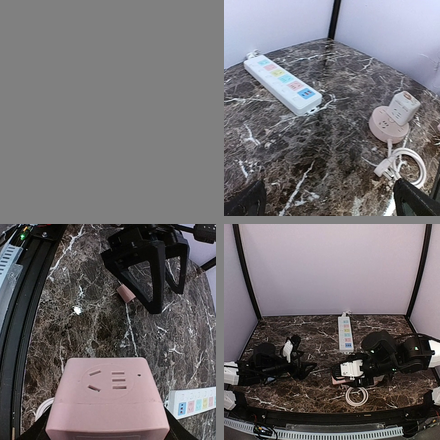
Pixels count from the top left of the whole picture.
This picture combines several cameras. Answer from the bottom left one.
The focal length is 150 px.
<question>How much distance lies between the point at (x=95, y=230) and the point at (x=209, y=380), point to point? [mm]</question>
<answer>648</answer>
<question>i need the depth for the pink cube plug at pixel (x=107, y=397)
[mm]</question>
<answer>74</answer>
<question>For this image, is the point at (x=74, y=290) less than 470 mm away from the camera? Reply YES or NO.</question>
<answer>YES</answer>
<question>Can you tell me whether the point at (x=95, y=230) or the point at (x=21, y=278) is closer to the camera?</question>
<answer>point at (x=21, y=278)</answer>
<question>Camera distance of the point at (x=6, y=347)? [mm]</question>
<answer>237</answer>
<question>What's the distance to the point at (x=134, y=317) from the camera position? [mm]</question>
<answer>376</answer>
